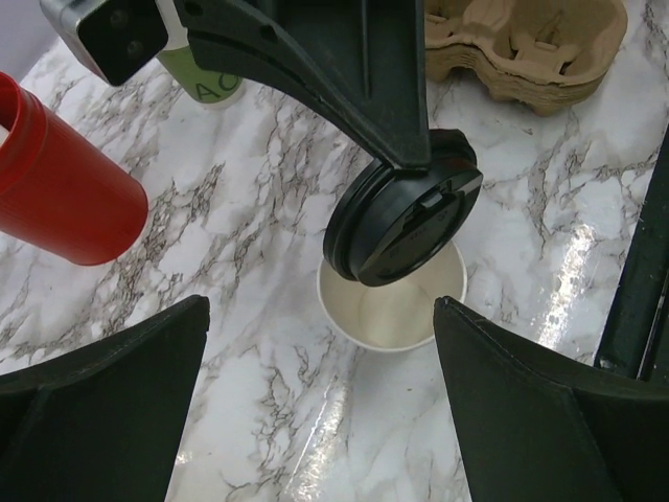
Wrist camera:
I need the approach-axis distance from the fingertips to the cup near 387,319. Measure in inches. Reply in plain English. -> The cup near 387,319 is 3.9 inches ahead.
Would you say the lid near 393,220 is left or right of the gripper? Reply in plain English. -> The answer is right.
How far forward until the jaws are level with the lid near 393,220 in inches? Reply in plain English. -> It's 1.4 inches.
Is the cup near 387,319 to the gripper's left or to its right? Reply in plain English. -> From what I can see, right.
